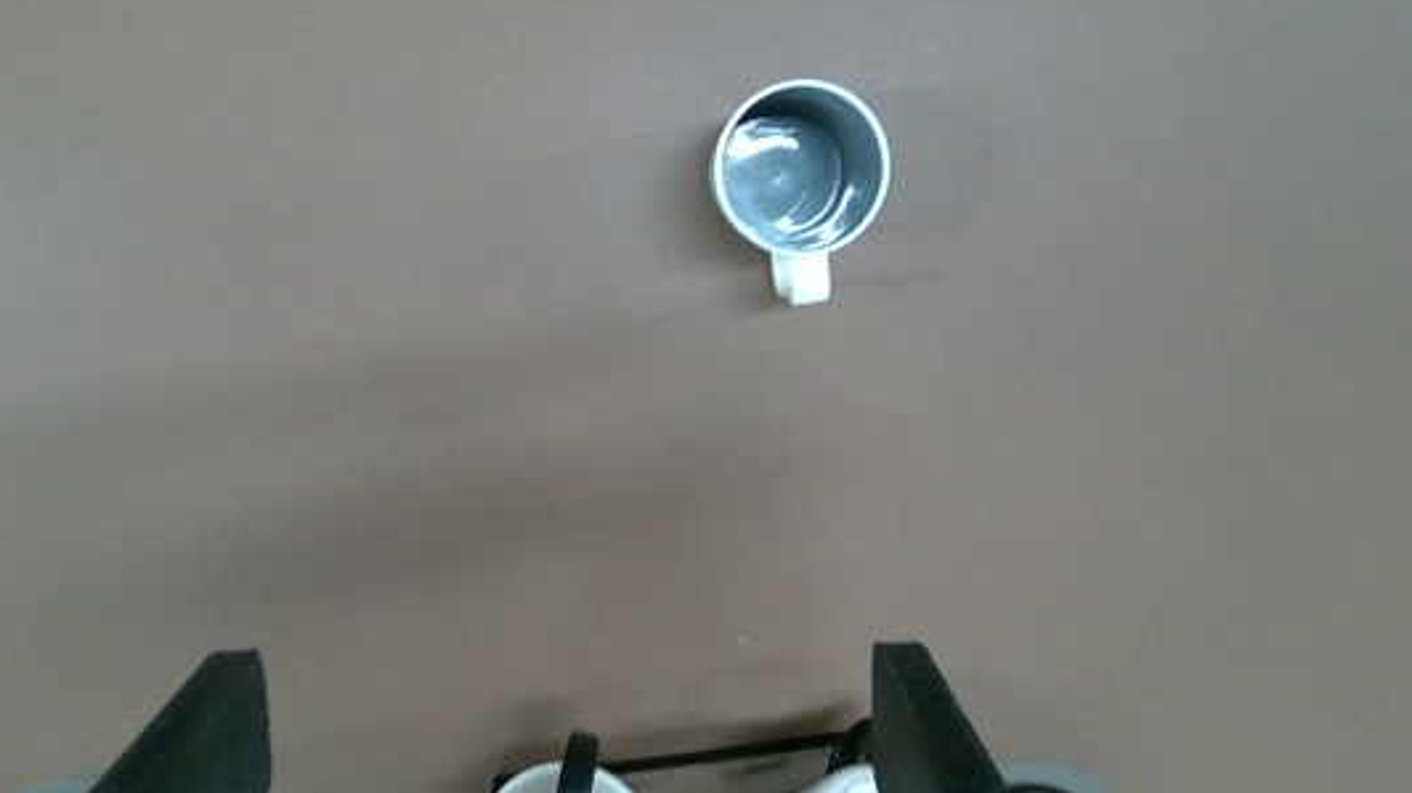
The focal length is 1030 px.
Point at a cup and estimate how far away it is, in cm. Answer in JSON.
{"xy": [800, 173], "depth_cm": 56.6}
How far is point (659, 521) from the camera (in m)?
0.599
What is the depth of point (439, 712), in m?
0.612
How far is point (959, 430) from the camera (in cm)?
59.2
